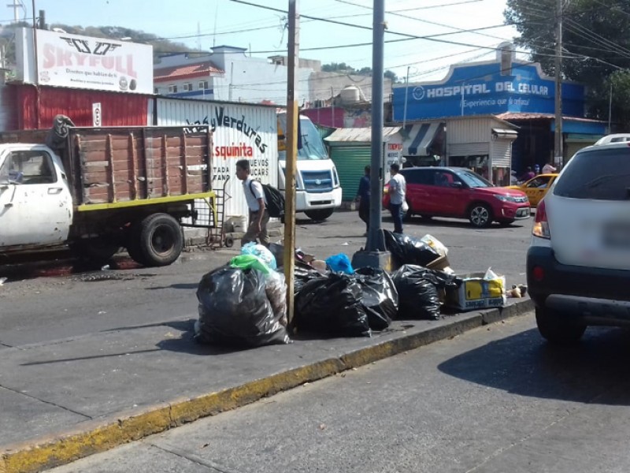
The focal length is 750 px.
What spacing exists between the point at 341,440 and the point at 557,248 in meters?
2.59

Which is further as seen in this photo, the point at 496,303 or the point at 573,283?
the point at 496,303

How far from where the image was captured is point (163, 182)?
12.6 meters

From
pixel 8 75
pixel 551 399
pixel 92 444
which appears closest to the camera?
pixel 92 444

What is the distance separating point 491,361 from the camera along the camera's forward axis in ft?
22.2

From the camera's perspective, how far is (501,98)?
119 ft

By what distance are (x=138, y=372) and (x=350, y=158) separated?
22216mm

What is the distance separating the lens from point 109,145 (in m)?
11.7

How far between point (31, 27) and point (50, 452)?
12697 millimetres

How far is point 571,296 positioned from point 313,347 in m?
2.23

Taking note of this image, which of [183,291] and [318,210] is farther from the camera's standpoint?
[318,210]

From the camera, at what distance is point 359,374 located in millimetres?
6410

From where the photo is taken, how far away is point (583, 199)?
6.17 m

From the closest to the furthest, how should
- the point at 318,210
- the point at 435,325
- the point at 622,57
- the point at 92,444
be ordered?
1. the point at 92,444
2. the point at 435,325
3. the point at 318,210
4. the point at 622,57

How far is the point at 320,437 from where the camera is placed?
490 cm

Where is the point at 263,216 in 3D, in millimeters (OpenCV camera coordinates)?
(-679, -264, 9914)

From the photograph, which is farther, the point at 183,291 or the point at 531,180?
the point at 531,180

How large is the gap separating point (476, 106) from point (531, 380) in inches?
1285

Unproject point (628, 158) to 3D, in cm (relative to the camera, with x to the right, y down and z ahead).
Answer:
(257, -63, 616)

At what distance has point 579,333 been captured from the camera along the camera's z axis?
23.8 feet

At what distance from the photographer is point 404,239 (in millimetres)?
9383

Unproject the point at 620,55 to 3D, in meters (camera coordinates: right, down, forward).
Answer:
(16.16, -9.57, 39.88)

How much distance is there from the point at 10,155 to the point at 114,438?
717 centimetres
